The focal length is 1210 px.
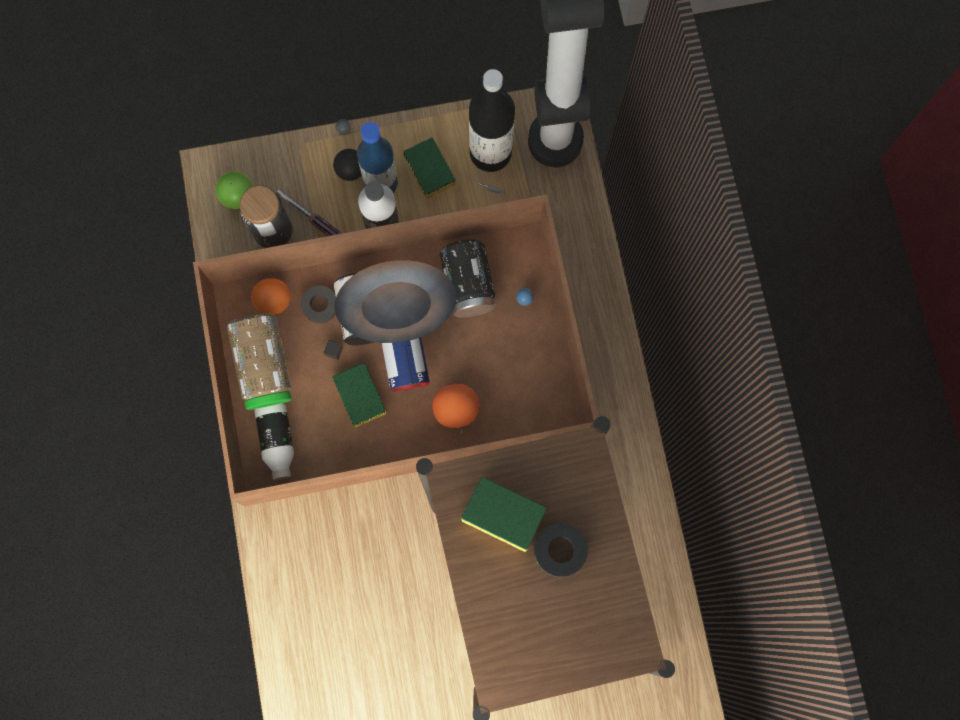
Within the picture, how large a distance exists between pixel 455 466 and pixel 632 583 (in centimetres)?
25.9

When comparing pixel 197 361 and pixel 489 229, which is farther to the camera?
pixel 197 361

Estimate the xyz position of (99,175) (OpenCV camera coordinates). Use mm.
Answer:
(-941, -456, 2998)

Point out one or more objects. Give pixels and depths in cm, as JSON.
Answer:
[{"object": "jar", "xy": [259, 360], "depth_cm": 194.8}]

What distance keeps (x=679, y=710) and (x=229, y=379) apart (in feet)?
3.062

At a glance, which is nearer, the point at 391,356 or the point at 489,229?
the point at 391,356

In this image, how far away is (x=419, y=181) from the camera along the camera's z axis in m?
2.137

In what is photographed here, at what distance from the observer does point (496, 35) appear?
10.110 feet

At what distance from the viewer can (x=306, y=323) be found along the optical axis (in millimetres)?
2106

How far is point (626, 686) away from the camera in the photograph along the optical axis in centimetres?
198.1

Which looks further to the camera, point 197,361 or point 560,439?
point 197,361

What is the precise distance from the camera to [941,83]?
3057 mm

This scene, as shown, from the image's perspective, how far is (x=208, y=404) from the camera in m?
2.876

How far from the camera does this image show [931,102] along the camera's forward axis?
2672mm

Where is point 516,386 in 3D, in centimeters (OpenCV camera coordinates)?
(6.3, 4.6, 208.4)

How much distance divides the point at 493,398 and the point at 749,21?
1.526m

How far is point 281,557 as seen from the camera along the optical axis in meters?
2.024

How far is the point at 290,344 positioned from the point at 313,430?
15.7cm
